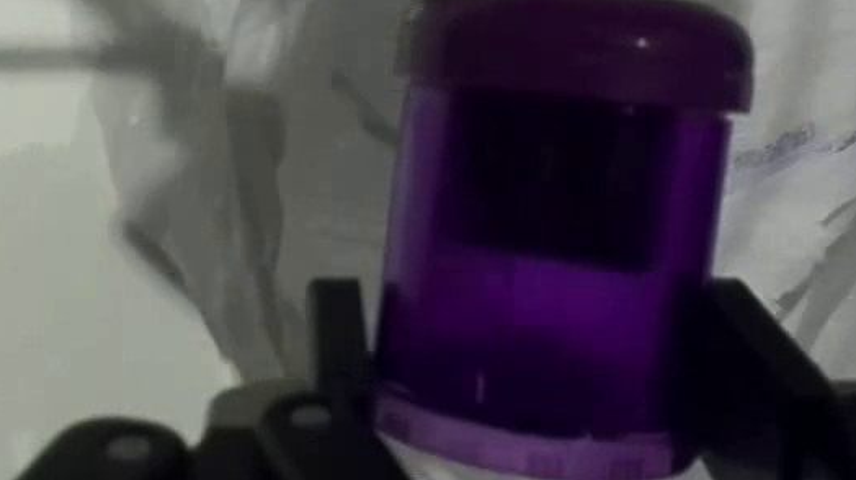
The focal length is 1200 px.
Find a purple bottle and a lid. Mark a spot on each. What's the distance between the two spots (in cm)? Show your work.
Purple bottle: pixel (577, 88), depth ≈ 14.2 cm
Lid: pixel (497, 36), depth ≈ 14.4 cm
Difference across the image ≈ 1.1 cm
Depth difference = 14.4 − 14.2 = 0.2 cm
Distance = √(difference across the image² + depth difference²) = √(1.1² + 0.2²) = 1.1 cm
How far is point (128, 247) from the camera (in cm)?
33.1
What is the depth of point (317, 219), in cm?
32.9
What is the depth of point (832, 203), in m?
0.371
